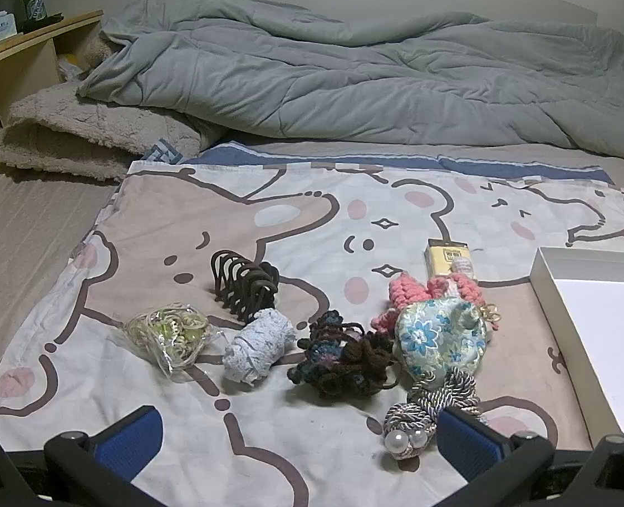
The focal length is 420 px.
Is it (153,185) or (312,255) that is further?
(153,185)

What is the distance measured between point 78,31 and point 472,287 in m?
1.36

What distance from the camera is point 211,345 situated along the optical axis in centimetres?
40.6

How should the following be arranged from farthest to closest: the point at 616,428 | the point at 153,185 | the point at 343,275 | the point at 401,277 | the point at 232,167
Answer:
the point at 232,167 > the point at 153,185 > the point at 343,275 > the point at 401,277 > the point at 616,428

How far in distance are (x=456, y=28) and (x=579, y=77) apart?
391 mm

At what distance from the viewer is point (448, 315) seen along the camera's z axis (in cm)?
36.8

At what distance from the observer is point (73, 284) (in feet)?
1.48

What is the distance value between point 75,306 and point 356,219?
0.39 metres

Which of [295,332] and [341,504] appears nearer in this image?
[341,504]

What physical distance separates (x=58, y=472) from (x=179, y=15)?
3.569 ft

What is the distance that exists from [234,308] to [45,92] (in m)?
0.65

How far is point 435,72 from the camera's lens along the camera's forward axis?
0.96 meters

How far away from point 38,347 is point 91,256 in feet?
0.51

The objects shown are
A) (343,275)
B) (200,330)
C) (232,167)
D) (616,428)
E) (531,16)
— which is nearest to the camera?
(616,428)

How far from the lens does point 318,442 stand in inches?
12.51

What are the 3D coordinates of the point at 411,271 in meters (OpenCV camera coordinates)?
(0.120, 0.021, 0.494)

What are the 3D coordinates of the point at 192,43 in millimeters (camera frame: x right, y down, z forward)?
(-252, -466, 799)

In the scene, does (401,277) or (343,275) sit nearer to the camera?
(401,277)

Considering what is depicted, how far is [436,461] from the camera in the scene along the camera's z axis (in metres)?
0.30

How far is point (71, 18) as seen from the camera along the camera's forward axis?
0.92 m

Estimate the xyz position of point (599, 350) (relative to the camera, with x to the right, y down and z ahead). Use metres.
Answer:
(0.330, 0.097, 0.382)

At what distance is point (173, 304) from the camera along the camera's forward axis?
1.495 feet

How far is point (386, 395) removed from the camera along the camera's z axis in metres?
0.36
